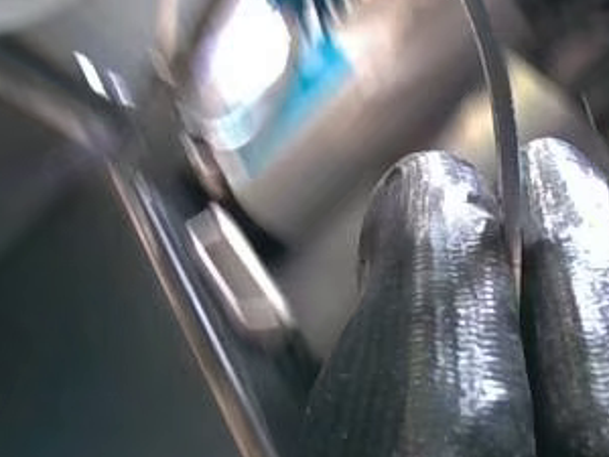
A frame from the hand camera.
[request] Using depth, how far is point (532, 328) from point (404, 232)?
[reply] 1.4 centimeters
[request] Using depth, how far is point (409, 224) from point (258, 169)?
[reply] 48.2 centimeters
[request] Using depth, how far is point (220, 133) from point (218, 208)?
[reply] 6.3 centimeters
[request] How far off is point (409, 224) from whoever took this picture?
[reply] 7.4 centimeters
